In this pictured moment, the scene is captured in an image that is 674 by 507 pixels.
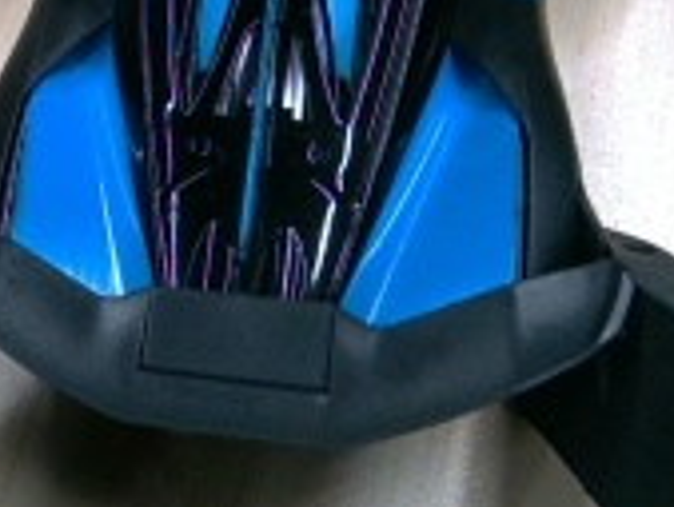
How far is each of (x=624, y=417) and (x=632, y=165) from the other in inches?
2.03

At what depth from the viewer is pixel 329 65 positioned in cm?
8.7

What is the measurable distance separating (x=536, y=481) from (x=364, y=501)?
0.066ft

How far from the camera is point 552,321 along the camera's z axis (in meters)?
0.079

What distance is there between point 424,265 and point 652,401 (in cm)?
2.2

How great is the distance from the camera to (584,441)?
89 millimetres

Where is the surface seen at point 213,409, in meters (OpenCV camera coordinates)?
(-0.010, 0.013, 0.070)

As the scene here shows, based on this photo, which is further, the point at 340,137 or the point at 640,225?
the point at 640,225

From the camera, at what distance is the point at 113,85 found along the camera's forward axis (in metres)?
0.085

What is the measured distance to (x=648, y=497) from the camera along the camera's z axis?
3.24 inches

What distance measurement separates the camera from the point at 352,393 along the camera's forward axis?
72 mm

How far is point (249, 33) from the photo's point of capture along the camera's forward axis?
8.7cm

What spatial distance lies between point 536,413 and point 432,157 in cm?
4.0

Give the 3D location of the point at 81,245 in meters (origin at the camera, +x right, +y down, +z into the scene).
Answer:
(-0.024, -0.001, 0.078)

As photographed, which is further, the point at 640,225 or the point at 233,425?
the point at 640,225

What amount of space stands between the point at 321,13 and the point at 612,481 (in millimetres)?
52

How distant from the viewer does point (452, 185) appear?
8.5cm

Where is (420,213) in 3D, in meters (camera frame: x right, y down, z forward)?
(0.007, -0.004, 0.083)

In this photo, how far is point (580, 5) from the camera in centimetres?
13.7
